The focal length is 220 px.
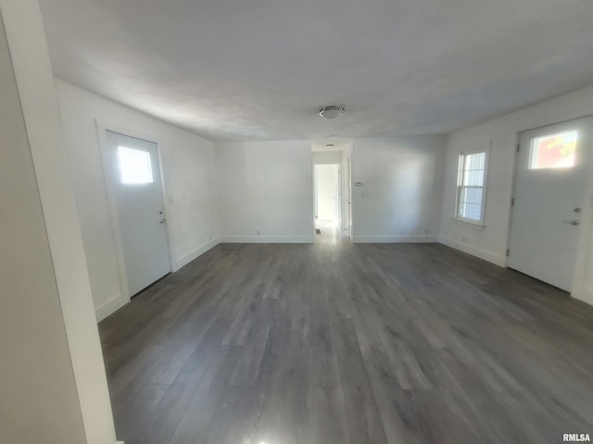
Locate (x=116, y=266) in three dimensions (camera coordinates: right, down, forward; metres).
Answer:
(-2.15, 0.54, 2.66)

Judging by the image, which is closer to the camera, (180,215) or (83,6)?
(83,6)

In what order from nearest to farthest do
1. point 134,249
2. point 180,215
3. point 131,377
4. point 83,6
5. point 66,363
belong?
point 66,363 → point 83,6 → point 131,377 → point 134,249 → point 180,215

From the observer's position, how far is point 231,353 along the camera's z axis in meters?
1.93

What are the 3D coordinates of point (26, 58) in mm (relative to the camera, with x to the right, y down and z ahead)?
(-922, -558, 760)

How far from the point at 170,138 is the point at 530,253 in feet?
19.0

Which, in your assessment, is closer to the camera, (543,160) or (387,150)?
(543,160)

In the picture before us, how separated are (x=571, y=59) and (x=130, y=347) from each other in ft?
15.1

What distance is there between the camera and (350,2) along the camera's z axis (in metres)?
1.24

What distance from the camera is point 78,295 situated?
932mm

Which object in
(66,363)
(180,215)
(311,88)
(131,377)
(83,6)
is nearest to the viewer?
(66,363)

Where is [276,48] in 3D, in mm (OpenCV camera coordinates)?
(-147, -1284, 1646)

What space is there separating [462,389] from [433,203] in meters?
4.42

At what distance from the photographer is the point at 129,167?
2.92 metres

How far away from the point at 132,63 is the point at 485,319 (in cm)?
406

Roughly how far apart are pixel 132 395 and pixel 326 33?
111 inches

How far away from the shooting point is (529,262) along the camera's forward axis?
10.7ft

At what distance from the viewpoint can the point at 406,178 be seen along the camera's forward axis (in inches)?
202

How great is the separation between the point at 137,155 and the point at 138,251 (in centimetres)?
131

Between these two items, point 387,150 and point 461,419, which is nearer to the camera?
point 461,419

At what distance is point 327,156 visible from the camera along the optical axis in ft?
23.2

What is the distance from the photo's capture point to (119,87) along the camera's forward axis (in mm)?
2236

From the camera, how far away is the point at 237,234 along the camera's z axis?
5.62 metres
